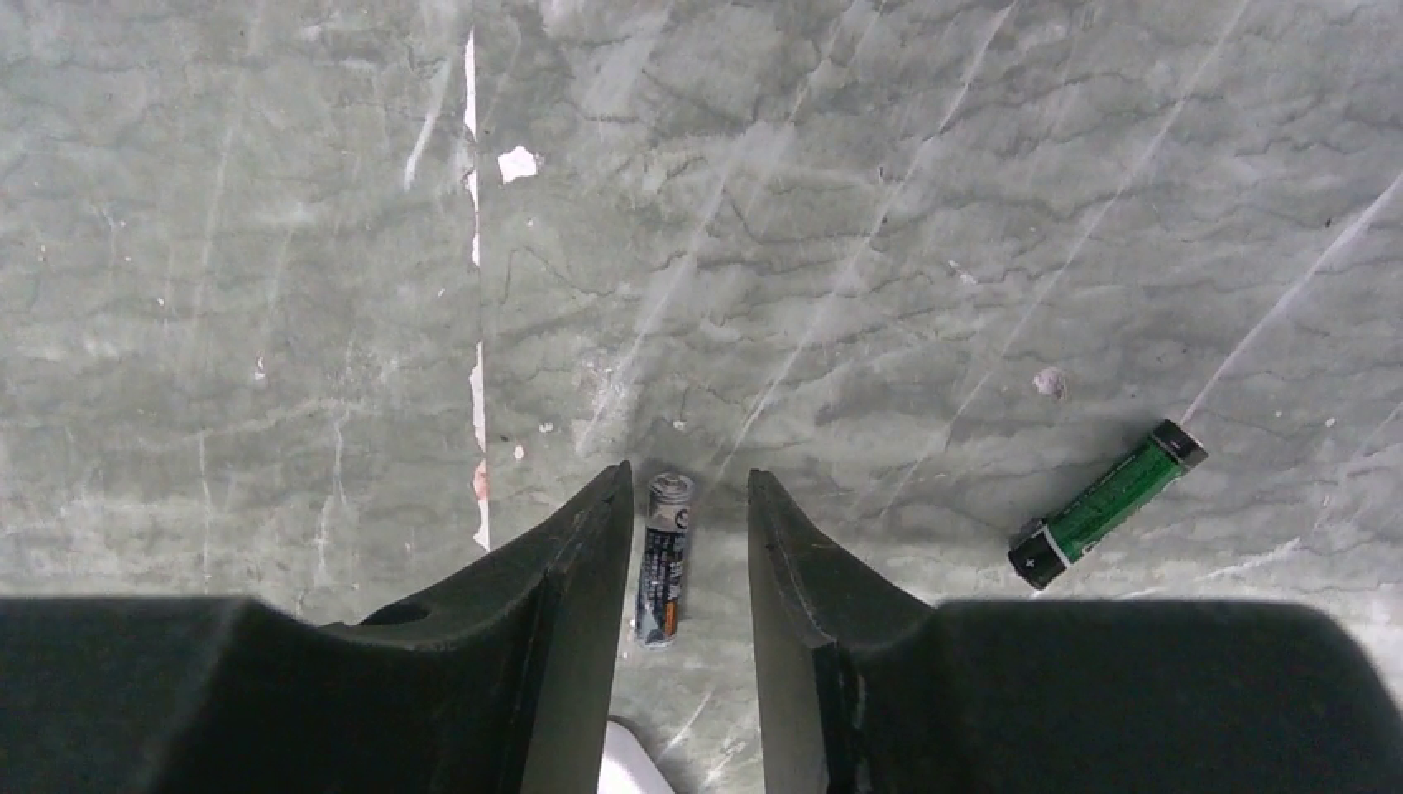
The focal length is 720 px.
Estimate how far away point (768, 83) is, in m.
0.13
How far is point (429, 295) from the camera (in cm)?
14.6
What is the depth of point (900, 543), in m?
0.16
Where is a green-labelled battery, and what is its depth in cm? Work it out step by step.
Position in the image: (1054, 541)
Endpoints: (1018, 569), (1187, 434)
Apparent size = √((1187 − 1018)² + (569 − 434)²) = 216 px
Real size ≈ 4.2 cm
Distance = focal length × real size / apparent size = 720 × 4.2 / 216 = 14.0 cm
